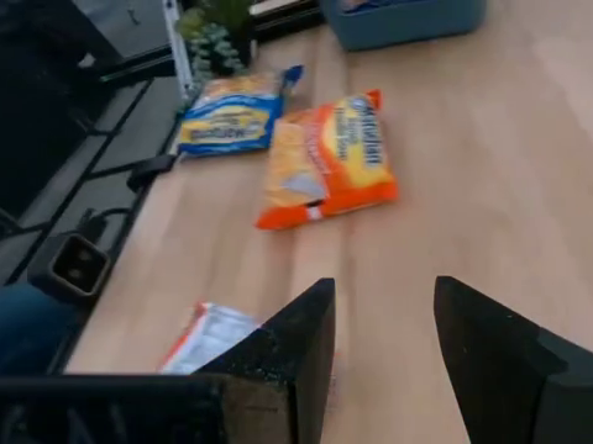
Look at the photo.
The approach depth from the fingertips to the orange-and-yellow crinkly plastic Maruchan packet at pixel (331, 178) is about 209 mm.
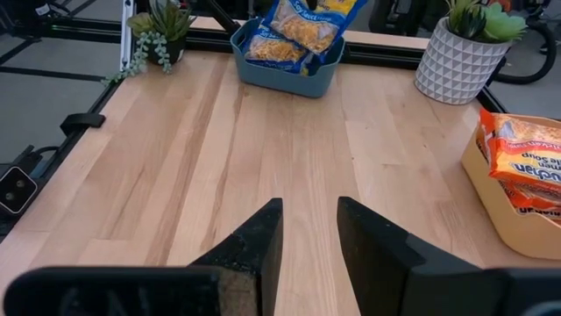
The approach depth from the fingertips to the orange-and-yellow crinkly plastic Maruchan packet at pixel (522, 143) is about 237 mm.
